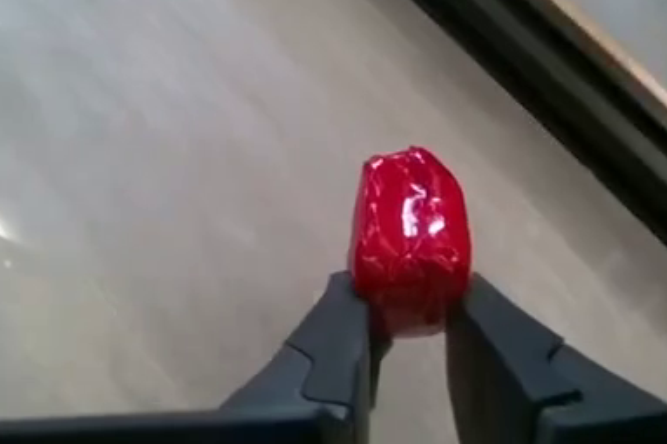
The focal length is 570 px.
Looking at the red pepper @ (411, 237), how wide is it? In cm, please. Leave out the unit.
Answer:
2
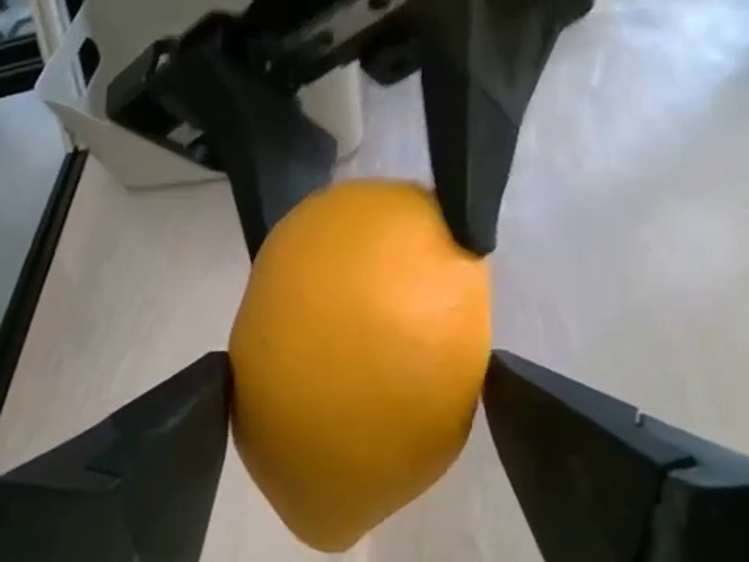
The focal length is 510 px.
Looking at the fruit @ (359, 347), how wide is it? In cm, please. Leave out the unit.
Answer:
6
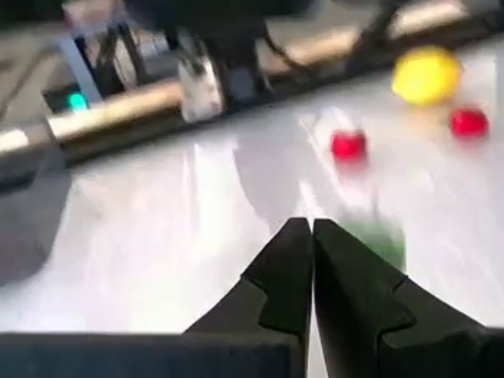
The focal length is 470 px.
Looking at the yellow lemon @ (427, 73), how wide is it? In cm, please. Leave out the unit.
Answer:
7
